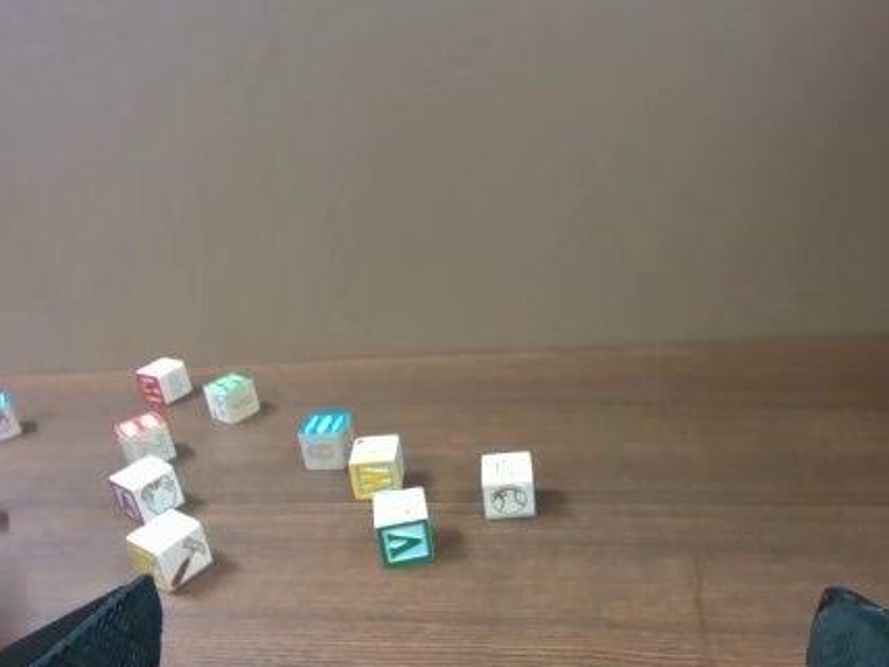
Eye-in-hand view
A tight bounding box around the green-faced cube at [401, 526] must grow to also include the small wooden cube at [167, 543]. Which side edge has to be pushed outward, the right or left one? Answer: left
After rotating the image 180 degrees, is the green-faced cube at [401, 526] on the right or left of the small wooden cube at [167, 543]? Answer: left
